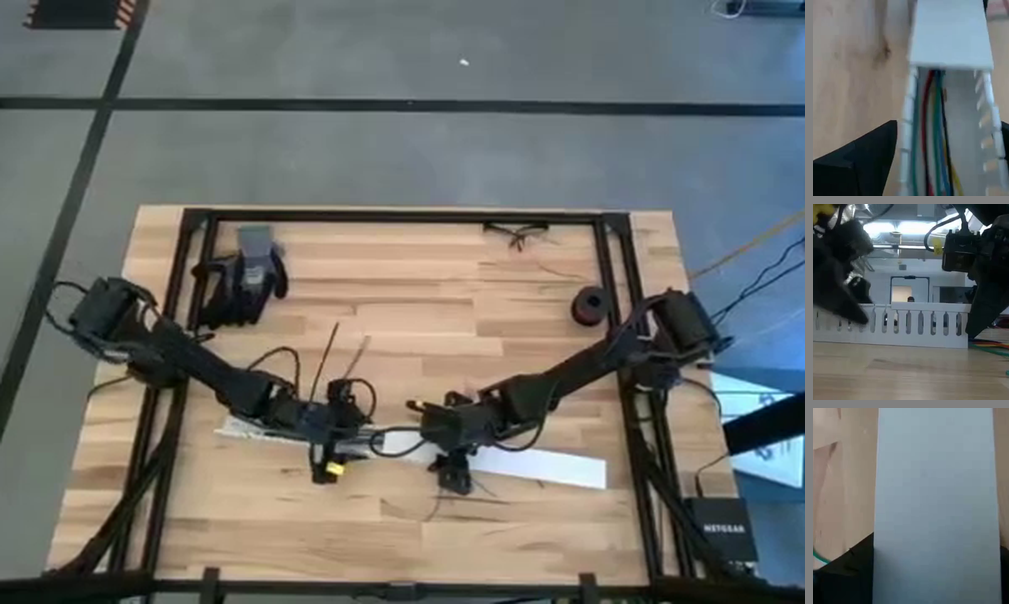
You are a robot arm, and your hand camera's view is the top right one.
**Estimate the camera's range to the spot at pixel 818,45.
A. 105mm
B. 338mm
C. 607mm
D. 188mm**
D.

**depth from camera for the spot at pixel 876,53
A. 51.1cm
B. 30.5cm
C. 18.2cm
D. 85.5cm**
C.

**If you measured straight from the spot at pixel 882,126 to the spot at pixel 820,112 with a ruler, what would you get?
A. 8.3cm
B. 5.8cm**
A.

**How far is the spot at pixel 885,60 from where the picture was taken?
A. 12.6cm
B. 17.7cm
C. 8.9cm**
B.

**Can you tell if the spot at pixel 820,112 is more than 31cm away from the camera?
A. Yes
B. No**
B.

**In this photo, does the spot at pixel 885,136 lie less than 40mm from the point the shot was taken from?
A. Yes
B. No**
B.

